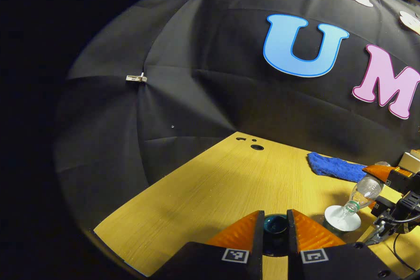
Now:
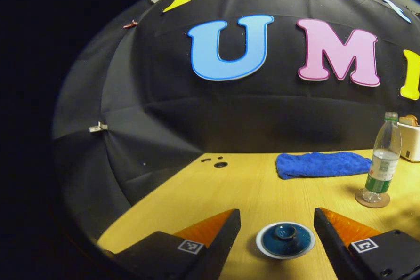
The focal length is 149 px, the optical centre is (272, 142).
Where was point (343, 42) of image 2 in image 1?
[395, 75]
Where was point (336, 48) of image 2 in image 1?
[388, 79]
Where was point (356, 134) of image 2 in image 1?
[372, 153]
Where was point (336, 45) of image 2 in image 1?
[389, 76]
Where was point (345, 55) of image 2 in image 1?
[392, 86]
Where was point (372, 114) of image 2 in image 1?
[392, 140]
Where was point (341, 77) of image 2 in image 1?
[382, 104]
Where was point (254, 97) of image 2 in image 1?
[309, 97]
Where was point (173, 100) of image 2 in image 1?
[229, 75]
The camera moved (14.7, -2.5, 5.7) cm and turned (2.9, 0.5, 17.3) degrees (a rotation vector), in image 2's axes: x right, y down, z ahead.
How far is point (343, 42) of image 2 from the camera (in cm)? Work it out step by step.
Same point in image 1: (395, 75)
Lens distortion: too large to triangulate
Estimated depth ≈ 39.7 cm
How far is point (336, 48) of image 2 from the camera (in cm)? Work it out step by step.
Same point in image 1: (388, 79)
Lens distortion: too large to triangulate
Estimated depth ≈ 41.5 cm
